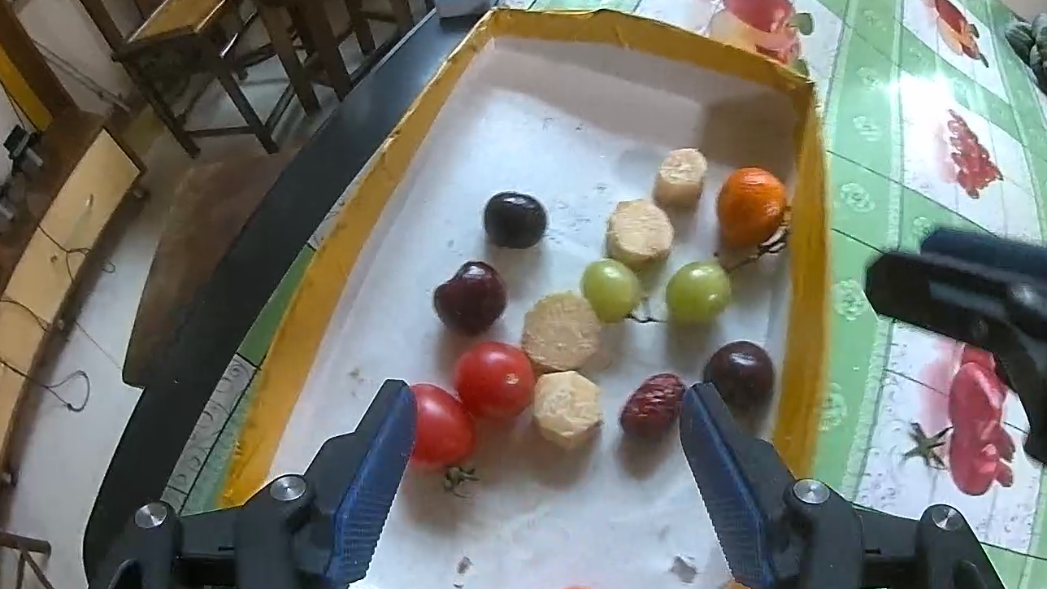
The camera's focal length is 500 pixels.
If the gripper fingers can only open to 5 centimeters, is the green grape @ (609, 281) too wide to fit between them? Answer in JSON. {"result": false}
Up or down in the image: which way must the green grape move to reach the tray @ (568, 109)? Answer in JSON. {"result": "up"}
